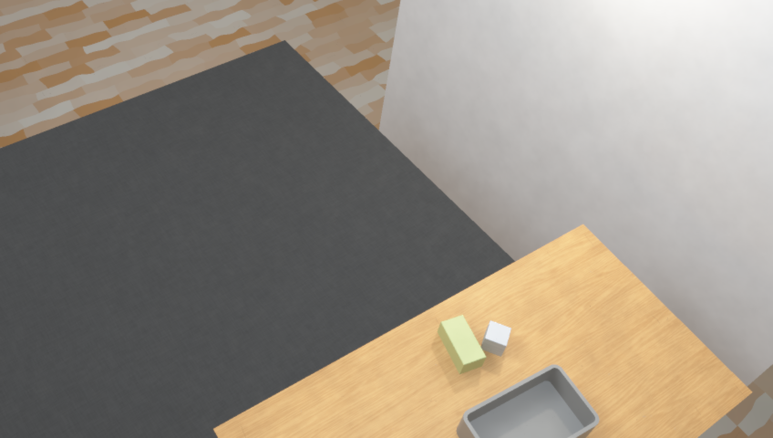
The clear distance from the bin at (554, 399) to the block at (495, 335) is 5.6 cm.
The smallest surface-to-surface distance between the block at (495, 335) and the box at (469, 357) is 1.1 cm.
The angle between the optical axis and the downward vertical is 40 degrees.
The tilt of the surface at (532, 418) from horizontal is 0 degrees.
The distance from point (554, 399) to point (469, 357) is 13.1 cm.
